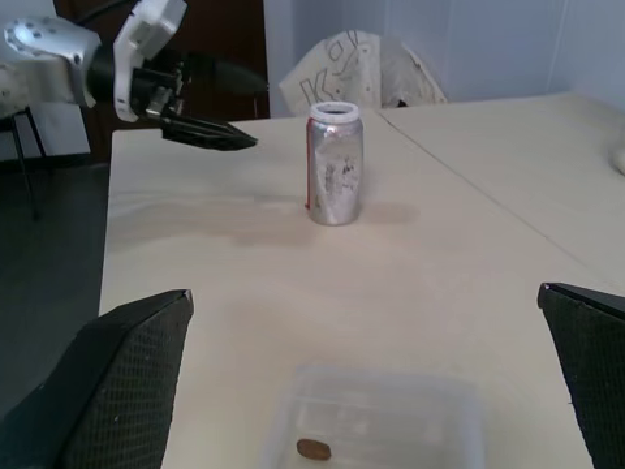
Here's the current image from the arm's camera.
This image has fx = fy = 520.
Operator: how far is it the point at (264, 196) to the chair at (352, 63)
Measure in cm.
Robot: 105.9 cm
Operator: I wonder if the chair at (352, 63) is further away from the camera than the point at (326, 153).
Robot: Yes
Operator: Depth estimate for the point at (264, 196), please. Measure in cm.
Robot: 55.5 cm
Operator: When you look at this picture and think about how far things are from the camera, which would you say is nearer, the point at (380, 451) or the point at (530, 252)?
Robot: The point at (380, 451)
